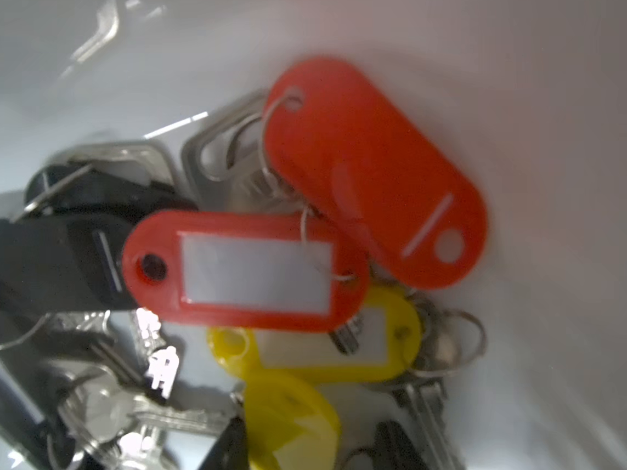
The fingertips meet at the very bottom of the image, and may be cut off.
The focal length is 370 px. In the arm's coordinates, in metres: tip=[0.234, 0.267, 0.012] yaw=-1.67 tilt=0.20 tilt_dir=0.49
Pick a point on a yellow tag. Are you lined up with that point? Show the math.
Yellow tag: pixel (291, 437)
Going straight down, the gripper lands at: (298, 446)
Error right in the image ≈ -0.001 m
Error up in the image ≈ 0.010 m
Image right, in the arm's axes = (cos(yaw), sin(yaw)) = (cos(-1.67), sin(-1.67)) = (-0.099, -0.995)
Image up, in the arm's axes = (-sin(yaw), cos(yaw)) = (0.995, -0.099)
Move = error right · image right + error up · image up = -0.001 · (-0.099, -0.995) + 0.010 · (0.995, -0.099) = (0.010, 0.000) m
New position = tip + move = (0.234, 0.267) + (0.010, 0.000) = (0.244, 0.267) m
Length of the move = √(0.010² + 0.000²) = 0.010 m
Lined up (within 0.02 m)? 0.010 < 0.02, so yes
